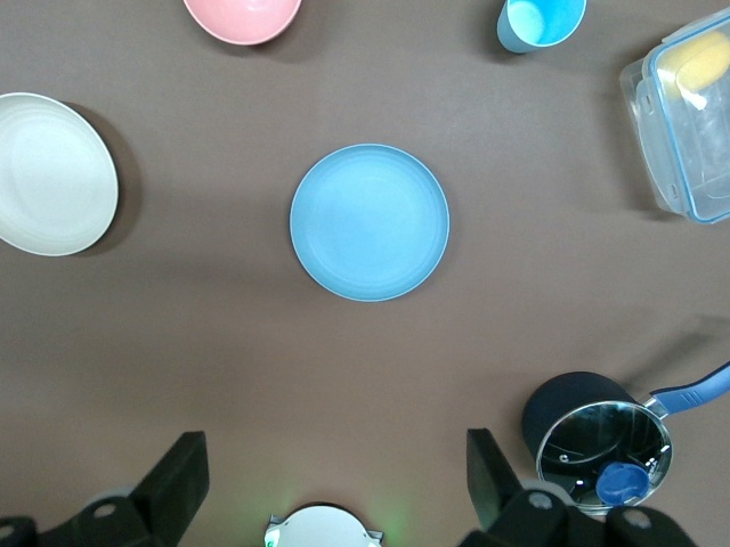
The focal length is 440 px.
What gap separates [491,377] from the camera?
627 millimetres

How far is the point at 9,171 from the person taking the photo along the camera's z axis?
557mm

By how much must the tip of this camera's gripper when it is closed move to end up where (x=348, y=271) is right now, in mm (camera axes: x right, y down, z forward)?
(-15, -64, 424)

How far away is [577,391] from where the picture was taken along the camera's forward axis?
579mm

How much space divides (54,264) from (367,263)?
1.425 feet

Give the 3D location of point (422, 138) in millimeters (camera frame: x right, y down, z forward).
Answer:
(68, -170, 547)

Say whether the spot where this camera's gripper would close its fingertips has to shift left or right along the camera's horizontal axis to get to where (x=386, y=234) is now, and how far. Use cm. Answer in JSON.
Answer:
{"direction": "right", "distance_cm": 3.4}

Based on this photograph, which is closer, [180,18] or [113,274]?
[180,18]

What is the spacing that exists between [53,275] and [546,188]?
2.218 ft

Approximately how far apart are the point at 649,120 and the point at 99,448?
87.5 centimetres

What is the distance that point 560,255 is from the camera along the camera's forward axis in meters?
0.58

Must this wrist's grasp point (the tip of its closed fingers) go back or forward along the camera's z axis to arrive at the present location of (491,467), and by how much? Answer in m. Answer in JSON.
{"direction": "back", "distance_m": 0.043}

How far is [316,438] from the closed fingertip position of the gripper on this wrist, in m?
0.54

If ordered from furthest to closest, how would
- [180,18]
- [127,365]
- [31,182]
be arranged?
1. [127,365]
2. [31,182]
3. [180,18]

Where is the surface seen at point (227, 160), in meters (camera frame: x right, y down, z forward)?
(-0.179, -0.147, 0.561)

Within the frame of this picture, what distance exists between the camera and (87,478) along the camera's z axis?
27.42 inches

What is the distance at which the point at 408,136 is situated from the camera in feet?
1.79

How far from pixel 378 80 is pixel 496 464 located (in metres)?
0.50

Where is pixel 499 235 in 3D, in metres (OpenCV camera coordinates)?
(0.171, -0.052, 0.575)

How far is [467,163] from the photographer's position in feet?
1.81

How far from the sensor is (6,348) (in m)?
0.64

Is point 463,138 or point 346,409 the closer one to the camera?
point 463,138

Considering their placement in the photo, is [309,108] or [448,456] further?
[448,456]

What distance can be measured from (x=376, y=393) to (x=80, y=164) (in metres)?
0.50

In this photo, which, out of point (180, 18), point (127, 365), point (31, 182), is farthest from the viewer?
point (127, 365)

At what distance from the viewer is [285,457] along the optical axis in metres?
0.67

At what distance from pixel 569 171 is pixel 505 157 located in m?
0.08
